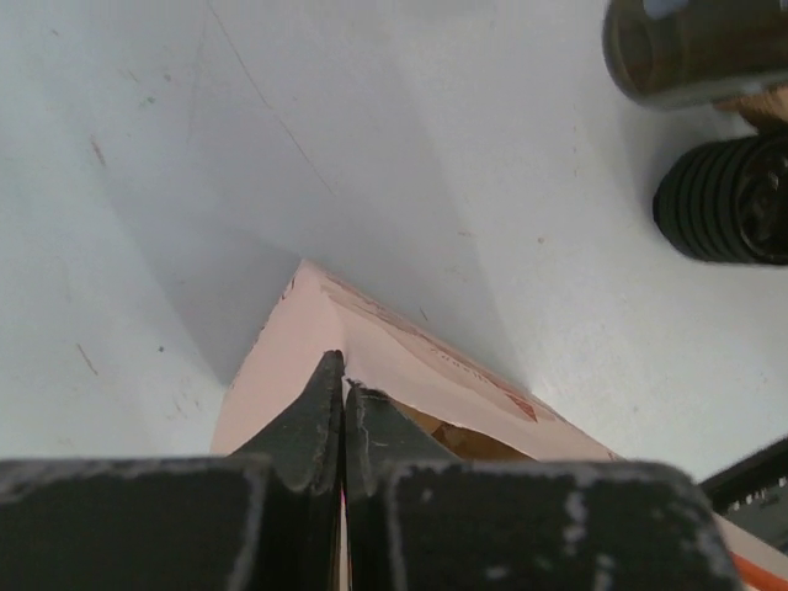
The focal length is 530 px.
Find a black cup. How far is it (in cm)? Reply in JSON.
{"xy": [749, 197], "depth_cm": 34.7}
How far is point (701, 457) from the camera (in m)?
0.441
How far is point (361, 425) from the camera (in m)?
0.091
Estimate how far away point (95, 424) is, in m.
0.372
